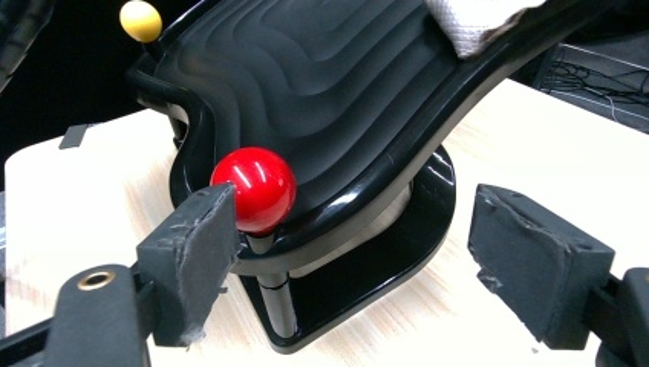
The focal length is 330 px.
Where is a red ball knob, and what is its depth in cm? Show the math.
Pixel: (253, 168)
Opposite edges: (234, 150), (278, 220)
Apparent span = √((278 − 234)² + (220 − 150)²) = 83 px
True span ≈ 3.0 cm
Distance = focal length × true span / apparent span = 330 × 3.0 / 83 = 11.9 cm
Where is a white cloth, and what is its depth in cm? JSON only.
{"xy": [473, 20], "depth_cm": 15.2}
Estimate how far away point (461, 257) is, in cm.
26.0
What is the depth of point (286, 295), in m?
0.176
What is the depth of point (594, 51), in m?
1.761
